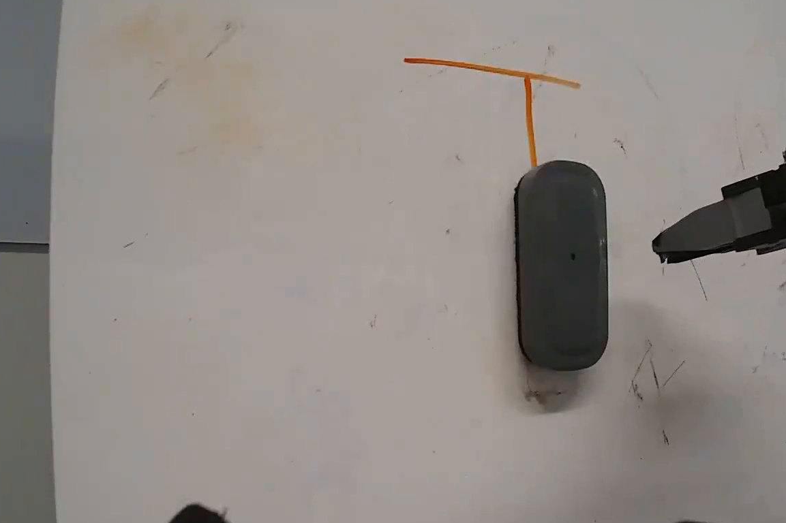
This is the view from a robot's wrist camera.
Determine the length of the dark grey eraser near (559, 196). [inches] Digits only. 4.9
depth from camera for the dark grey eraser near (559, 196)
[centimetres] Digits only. 38.5
